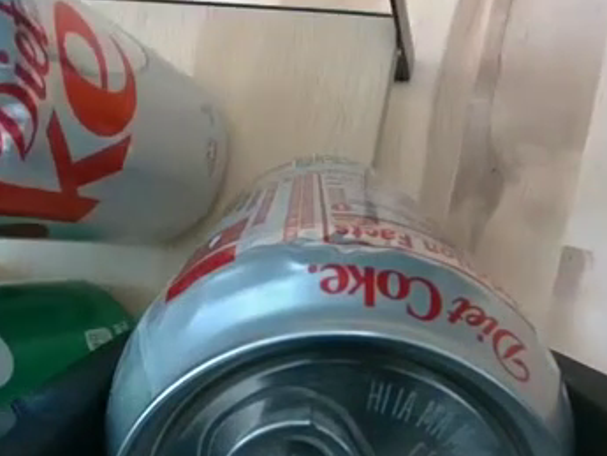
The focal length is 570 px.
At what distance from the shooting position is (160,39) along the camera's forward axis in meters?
0.215

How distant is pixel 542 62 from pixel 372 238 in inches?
7.38

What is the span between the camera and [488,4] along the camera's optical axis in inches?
9.25

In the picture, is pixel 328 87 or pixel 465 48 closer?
pixel 328 87

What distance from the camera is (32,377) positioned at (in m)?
0.143

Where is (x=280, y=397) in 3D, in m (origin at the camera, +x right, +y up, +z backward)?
(-0.003, -0.020, -0.066)

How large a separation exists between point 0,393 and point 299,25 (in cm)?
15.0

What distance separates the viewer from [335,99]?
19.9 centimetres

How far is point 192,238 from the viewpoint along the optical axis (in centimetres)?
20.8

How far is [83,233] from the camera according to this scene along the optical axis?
15.0 centimetres

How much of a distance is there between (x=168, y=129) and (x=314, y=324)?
0.108 metres

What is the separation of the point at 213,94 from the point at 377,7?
8.5 centimetres

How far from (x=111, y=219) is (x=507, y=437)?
0.381ft

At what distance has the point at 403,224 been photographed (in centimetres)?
8.3

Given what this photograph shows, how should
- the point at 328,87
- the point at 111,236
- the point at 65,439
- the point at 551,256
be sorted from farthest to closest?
the point at 551,256, the point at 328,87, the point at 111,236, the point at 65,439

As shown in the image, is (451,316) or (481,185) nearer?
(451,316)

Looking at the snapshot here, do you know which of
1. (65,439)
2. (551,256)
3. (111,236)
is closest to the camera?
(65,439)

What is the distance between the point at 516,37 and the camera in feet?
0.760

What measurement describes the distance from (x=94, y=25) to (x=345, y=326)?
10.2 centimetres

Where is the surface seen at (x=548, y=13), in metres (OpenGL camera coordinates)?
(0.094, 0.083, -0.229)

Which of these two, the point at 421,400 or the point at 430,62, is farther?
the point at 430,62

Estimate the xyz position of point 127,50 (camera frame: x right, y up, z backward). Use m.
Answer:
(-0.044, 0.045, -0.143)

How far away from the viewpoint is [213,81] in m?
0.209
